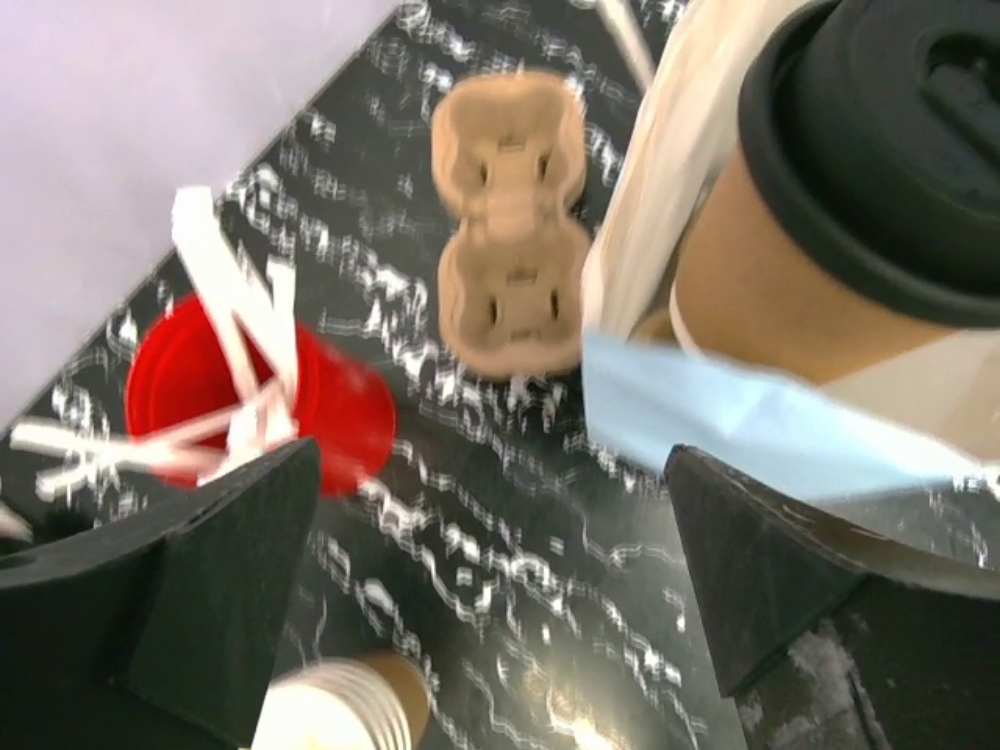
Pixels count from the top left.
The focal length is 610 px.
- Is the black lid at [869, 100] on the left or right of the gripper as seen in the photo?
- right
- The black lid at [869, 100] is how far from the camera, in cm?
- 12.0 cm
